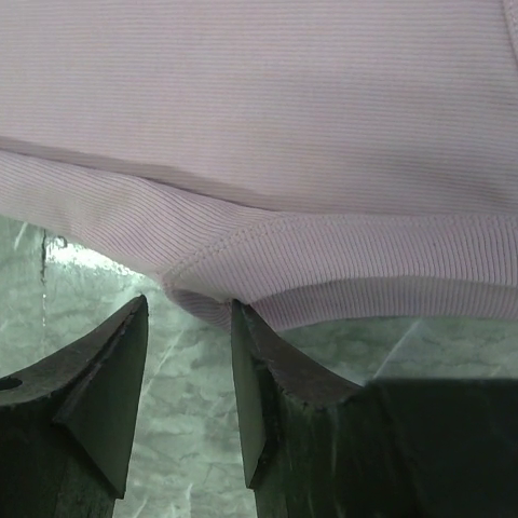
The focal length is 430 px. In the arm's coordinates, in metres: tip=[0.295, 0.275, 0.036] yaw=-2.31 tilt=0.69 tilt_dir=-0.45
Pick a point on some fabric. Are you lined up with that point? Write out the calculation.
Fabric: at (313, 161)
Spot straight below the gripper: (195, 299)
Offset right in the image ≈ 0.040 m
Offset up in the image ≈ 0.051 m
Image right, in the arm's axes = (cos(yaw), sin(yaw)) = (cos(-2.31), sin(-2.31)) = (-0.674, -0.739)
Image up, in the arm's axes = (-sin(yaw), cos(yaw)) = (0.739, -0.674)
Move = offset right × image right + offset up × image up = 0.040 × (-0.674, -0.739) + 0.051 × (0.739, -0.674) = (0.011, -0.064) m
Target = tip + move = (0.295, 0.275) + (0.011, -0.064) = (0.306, 0.211) m
Length of the move = √(0.011² + (-0.064)²) = 0.065 m
Lined up (within 0.02 m)? 0.065 ≥ 0.02, so no
